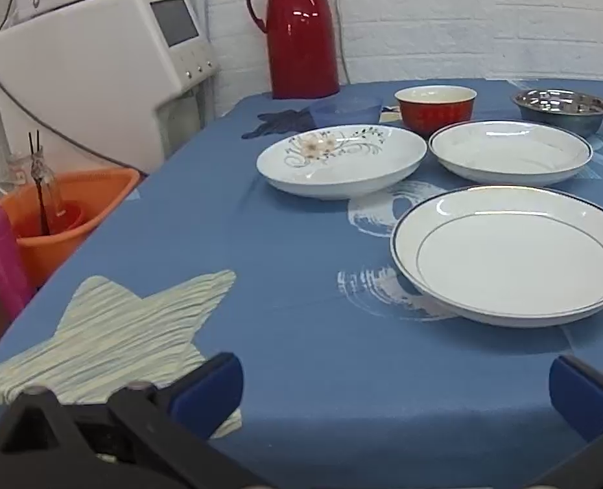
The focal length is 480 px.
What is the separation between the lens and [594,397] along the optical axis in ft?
0.319

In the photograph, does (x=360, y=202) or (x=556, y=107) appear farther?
(x=556, y=107)

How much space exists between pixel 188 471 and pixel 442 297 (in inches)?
9.06

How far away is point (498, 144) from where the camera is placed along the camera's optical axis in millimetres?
528

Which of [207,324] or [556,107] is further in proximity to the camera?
[556,107]

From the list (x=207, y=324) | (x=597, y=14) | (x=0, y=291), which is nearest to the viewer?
(x=207, y=324)

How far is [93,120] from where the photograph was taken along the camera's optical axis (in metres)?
0.880

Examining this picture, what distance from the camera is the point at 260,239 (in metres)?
0.428

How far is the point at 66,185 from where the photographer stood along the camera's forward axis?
3.077ft

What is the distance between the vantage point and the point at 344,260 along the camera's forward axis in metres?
0.378

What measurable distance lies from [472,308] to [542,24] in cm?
89.3

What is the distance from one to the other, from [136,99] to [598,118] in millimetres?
775

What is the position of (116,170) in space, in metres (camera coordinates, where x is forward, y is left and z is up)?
(0.912, 0.375, 0.143)

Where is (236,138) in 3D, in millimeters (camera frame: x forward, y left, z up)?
(732, 103, 162)

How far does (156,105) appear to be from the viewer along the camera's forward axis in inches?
33.55

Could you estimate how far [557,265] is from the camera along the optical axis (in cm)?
31.0

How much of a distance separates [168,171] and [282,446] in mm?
472
